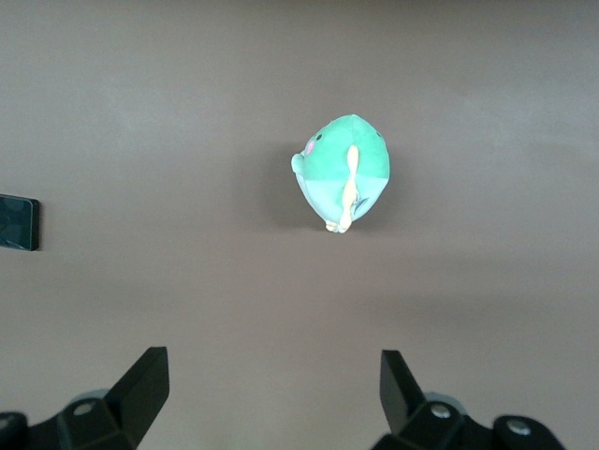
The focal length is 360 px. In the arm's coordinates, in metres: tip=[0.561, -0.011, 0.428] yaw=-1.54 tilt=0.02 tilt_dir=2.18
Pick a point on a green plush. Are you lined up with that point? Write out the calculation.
Green plush: at (342, 169)
Going straight down, the gripper lands at: (297, 229)
Error right in the image ≈ 0.054 m
Error up in the image ≈ 0.090 m
Image right, in the arm's axes = (cos(yaw), sin(yaw)) = (cos(-1.54), sin(-1.54)) = (0.031, -1.000)
Image up, in the arm's axes = (-sin(yaw), cos(yaw)) = (1.000, 0.031)
Move = error right * image right + error up * image up = 0.054 * (0.031, -1.000) + 0.090 * (1.000, 0.031) = (0.092, -0.051) m
Goal = tip + move = (0.561, -0.011) + (0.092, -0.051) = (0.653, -0.062) m
Length of the move = sqrt(0.092^2 + (-0.051)^2) = 0.105 m
Lined up (within 0.02 m)? 0.105 >= 0.02, so no
